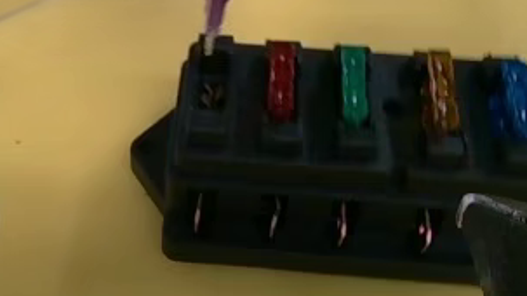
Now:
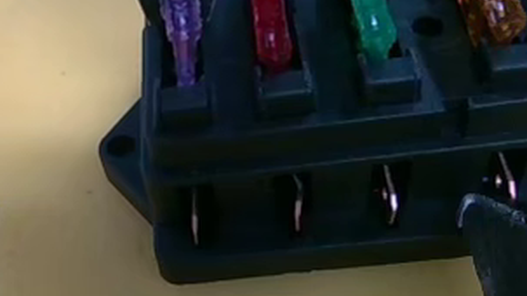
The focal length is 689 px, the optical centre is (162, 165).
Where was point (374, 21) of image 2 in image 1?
[354, 99]
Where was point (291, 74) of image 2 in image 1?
[289, 125]
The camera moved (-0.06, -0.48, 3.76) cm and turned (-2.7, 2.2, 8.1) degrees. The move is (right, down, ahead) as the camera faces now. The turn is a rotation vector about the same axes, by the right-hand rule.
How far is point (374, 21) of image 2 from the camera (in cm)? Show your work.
Match in image 1: (354, 99)
Lens distortion: small
Without the rotation = (354, 99) rotated by (2.7, -2.2, -8.1) degrees = (314, 42)
Disparity in x = 314 − 374 = -60 px
Pixels from centre = 314 − 162 = 152 px
Depth = (focal length × move right − pixels from centre × move ahead) ÷ disparity = (689 × (-0.06) − 152 × 3.76) ÷ (-60) = (-41.34 − 571.52) ÷ (-60) = -612.86 ÷ (-60) = 10.2 cm
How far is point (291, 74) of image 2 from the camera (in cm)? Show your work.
Match in image 1: (289, 125)
Lens distortion: small
Without the rotation = (289, 125) rotated by (2.7, -2.2, -8.1) degrees = (253, 77)
Disparity in x = 253 − 291 = -38 px
Pixels from centre = 253 − 162 = 91 px
Depth = (focal length × move right − pixels from centre × move ahead) ÷ disparity = (689 × (-0.06) − 91 × 3.76) ÷ (-38) = (-41.34 − 342.16) ÷ (-38) = -383.5 ÷ (-38) = 10.1 cm
